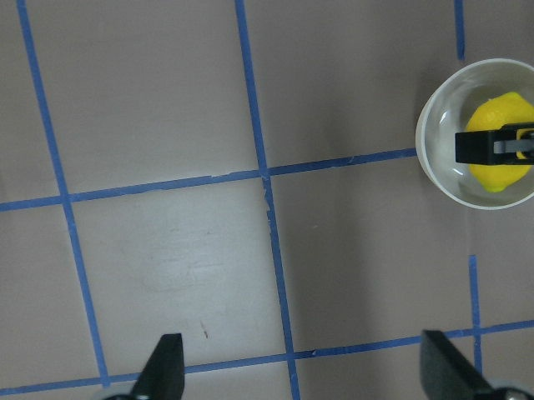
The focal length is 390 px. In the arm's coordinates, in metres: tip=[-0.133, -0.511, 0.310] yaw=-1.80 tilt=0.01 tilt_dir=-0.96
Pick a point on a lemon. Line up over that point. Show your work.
Lemon: at (506, 108)
Where the gripper would land: (279, 222)
Gap right in the picture ≈ 0.233 m
Gap up in the picture ≈ 0.122 m
Picture right, in the arm's axes = (cos(yaw), sin(yaw)) = (cos(-1.80), sin(-1.80)) = (-0.227, -0.974)
Picture up, in the arm's axes = (-sin(yaw), cos(yaw)) = (0.974, -0.227)
Move = gap right × picture right + gap up × picture up = 0.233 × (-0.227, -0.974) + 0.122 × (0.974, -0.227) = (0.066, -0.255) m
New position = tip + move = (-0.133, -0.511) + (0.066, -0.255) = (-0.067, -0.766) m
Length of the move = √(0.066² + (-0.255)²) = 0.263 m
Lined up already (within 0.02 m)? 0.263 ≥ 0.02, so no
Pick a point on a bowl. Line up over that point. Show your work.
Bowl: at (485, 79)
Where the gripper would land: (279, 222)
Gap right in the picture ≈ 0.234 m
Gap up in the picture ≈ 0.159 m
Picture right, in the arm's axes = (cos(yaw), sin(yaw)) = (cos(-1.80), sin(-1.80)) = (-0.227, -0.974)
Picture up, in the arm's axes = (-sin(yaw), cos(yaw)) = (0.974, -0.227)
Move = gap right × picture right + gap up × picture up = 0.234 × (-0.227, -0.974) + 0.159 × (0.974, -0.227) = (0.102, -0.264) m
New position = tip + move = (-0.133, -0.511) + (0.102, -0.264) = (-0.031, -0.775) m
Length of the move = √(0.102² + (-0.264)²) = 0.283 m
Lined up already (within 0.02 m)? 0.283 ≥ 0.02, so no
